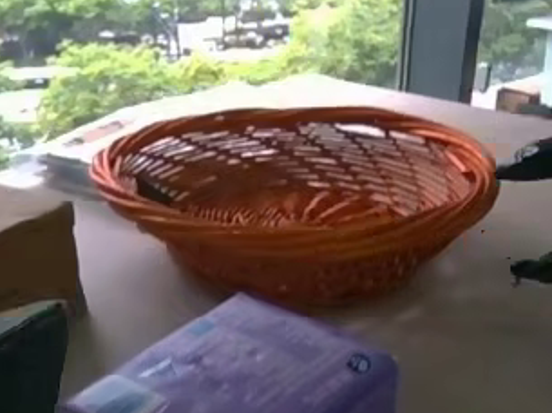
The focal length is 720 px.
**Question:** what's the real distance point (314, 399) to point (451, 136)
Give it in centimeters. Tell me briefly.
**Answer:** I get 29.1 cm.

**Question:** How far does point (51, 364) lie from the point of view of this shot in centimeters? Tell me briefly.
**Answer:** 9.1 cm from the camera.

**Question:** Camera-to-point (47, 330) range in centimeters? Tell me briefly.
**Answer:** I'd estimate 9.0 cm.

